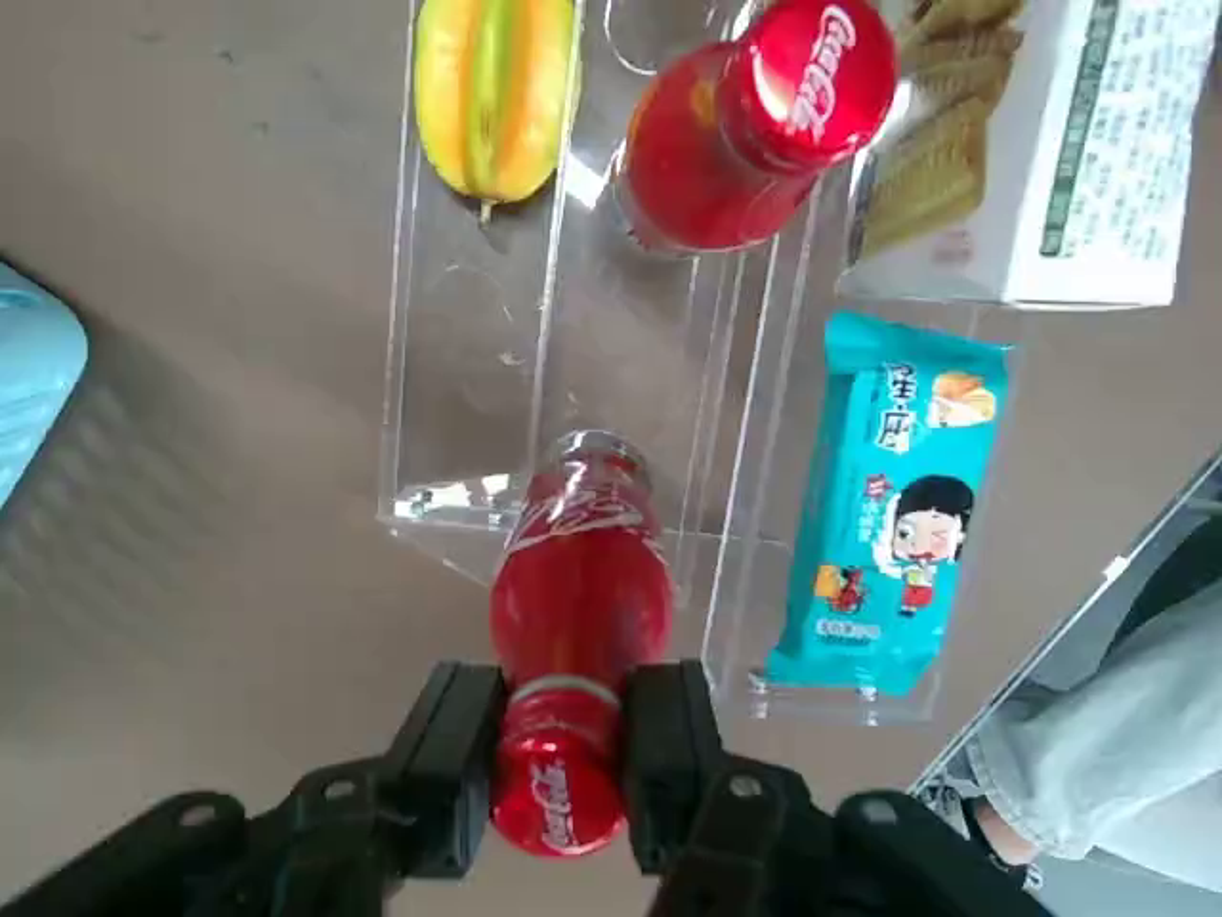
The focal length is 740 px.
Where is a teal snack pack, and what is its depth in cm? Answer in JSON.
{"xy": [913, 402], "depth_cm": 21.4}
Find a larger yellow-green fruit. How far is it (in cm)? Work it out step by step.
Pixel: (489, 56)
Endpoints: (415, 108), (564, 108)
Apparent size = 564 − 415 = 149 px
True size ≈ 6.4 cm
Distance from the camera = focal length × true size / apparent size = 740 × 6.4 / 149 = 31.8 cm
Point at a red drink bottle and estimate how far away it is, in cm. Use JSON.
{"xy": [736, 128], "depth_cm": 13.1}
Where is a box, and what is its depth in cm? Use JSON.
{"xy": [1024, 172], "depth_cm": 14.3}
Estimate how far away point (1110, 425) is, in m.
0.422
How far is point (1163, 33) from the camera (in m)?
0.132
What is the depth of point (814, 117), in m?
0.123
